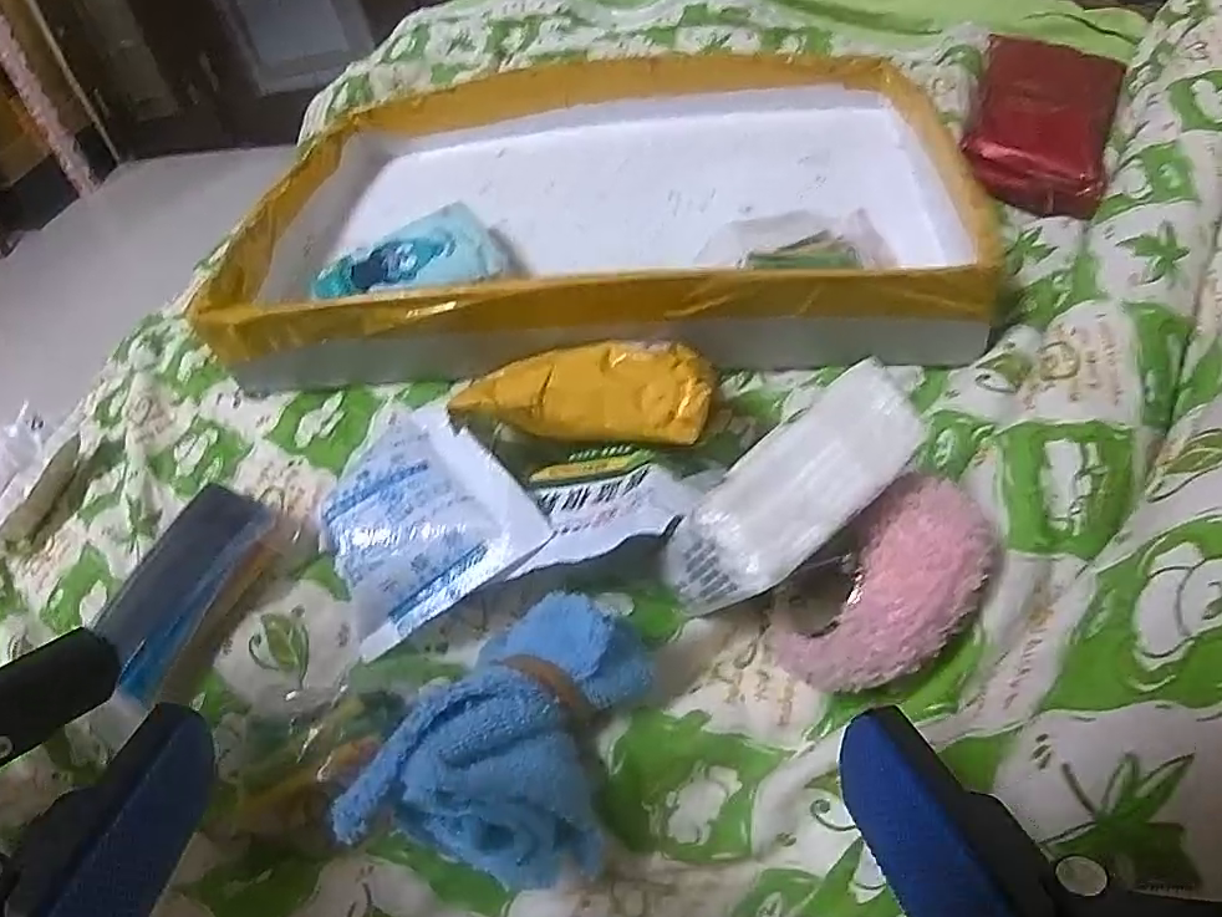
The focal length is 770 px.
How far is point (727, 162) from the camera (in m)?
0.32
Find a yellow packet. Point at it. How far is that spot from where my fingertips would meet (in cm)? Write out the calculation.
Where the fingertips would meet: pixel (530, 698), depth ≈ 12.9 cm
Yellow packet: pixel (602, 390), depth ≈ 20.5 cm
Ahead = object depth - fingertip depth = 20.5 - 12.9 = 7.6 cm
Right of the fingertips ≈ 2.0 cm
Down from the fingertips ≈ -6.3 cm
Straight-line distance = √(ahead² + right² + down²) = √(7.6² + 2.0² + (-6.3)²) = 10.1 cm
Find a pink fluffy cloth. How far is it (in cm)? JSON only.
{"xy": [921, 541], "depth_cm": 14.0}
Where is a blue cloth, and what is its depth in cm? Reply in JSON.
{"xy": [478, 772], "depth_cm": 15.2}
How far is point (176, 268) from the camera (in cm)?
157.0
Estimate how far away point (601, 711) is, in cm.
17.6
